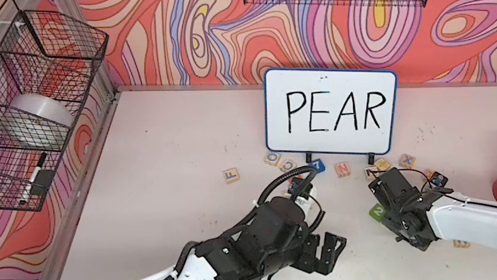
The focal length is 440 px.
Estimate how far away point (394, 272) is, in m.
0.903
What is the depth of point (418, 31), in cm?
114.1
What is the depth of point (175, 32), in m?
1.130
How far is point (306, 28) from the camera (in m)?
1.132
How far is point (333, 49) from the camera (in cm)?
118.0
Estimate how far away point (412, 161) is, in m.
1.060
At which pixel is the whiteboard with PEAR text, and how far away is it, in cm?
(321, 111), 102.4 cm
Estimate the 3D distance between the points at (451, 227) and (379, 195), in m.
0.171
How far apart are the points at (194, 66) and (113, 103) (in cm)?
25.0
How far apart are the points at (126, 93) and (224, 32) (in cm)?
34.4
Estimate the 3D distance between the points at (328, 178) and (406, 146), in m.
0.214
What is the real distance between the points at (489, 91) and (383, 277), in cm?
65.5
